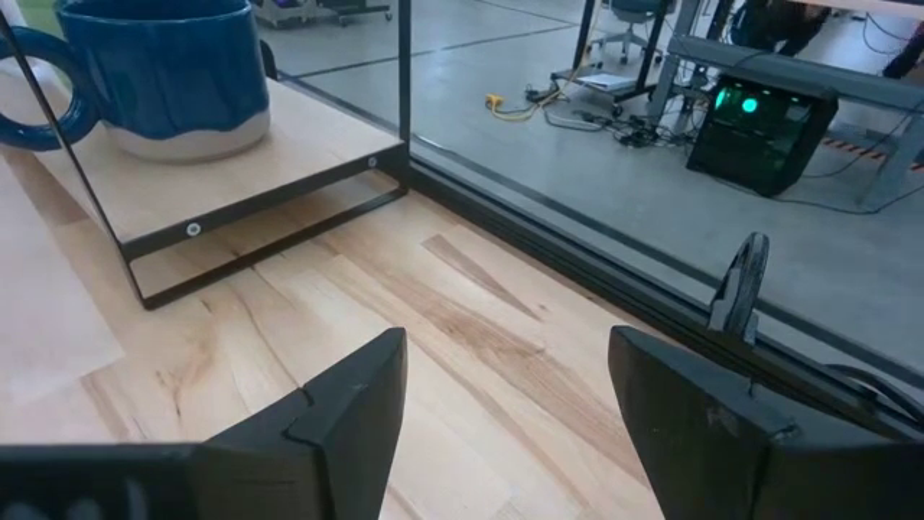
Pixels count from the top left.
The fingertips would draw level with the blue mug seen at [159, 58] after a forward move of 19.6cm.
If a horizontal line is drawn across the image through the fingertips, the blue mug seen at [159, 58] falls above it.
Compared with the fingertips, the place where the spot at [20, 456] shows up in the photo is lower.
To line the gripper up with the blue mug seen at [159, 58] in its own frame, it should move 18.7cm to the left and 7.2cm up.
